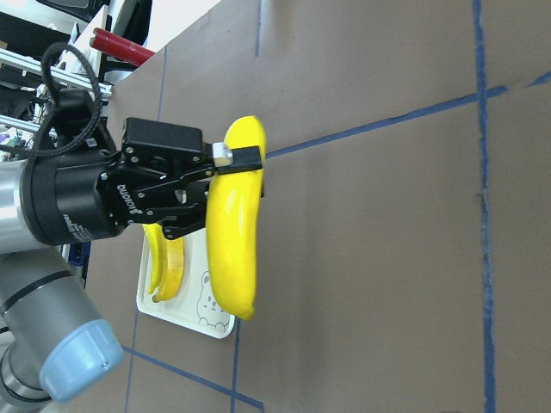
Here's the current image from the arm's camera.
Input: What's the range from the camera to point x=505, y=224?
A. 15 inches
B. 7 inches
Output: A
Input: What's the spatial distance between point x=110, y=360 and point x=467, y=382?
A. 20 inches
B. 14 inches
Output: B
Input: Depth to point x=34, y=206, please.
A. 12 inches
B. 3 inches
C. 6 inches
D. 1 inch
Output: A
